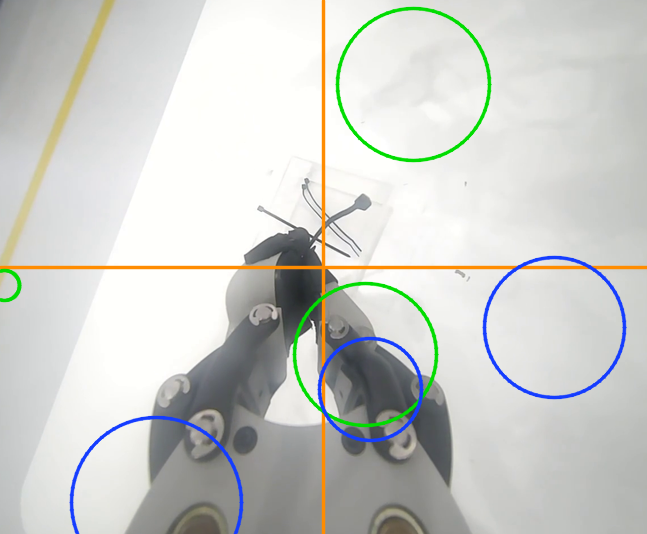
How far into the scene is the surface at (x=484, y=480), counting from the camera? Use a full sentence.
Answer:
The camera's distance to the surface at (x=484, y=480) comes out to 20.1cm.
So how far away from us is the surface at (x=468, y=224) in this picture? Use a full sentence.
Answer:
The camera's distance to the surface at (x=468, y=224) comes out to 22.0cm.
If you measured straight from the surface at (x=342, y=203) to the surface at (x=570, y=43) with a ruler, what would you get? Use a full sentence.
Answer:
In the real scene, the surface at (x=342, y=203) and the surface at (x=570, y=43) are separated by 21.7cm, point to point.
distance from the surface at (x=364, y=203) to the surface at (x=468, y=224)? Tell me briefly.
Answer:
The surface at (x=364, y=203) and the surface at (x=468, y=224) are 8.7cm apart.
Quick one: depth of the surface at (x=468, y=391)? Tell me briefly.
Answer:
The depth of the surface at (x=468, y=391) is 20.9cm.
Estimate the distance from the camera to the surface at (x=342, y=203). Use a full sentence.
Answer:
Along the camera's viewing axis, the surface at (x=342, y=203) is 24.7cm out.
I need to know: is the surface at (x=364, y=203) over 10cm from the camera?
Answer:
Yep.
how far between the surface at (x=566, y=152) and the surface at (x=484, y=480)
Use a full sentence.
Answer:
The estimated distance from the surface at (x=484, y=480) to the surface at (x=566, y=152) is 25.6cm.
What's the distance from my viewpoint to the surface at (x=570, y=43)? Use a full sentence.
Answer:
Looking through the camera, the surface at (x=570, y=43) is about 21.5cm away.
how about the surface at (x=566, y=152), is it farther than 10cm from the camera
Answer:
Yep.
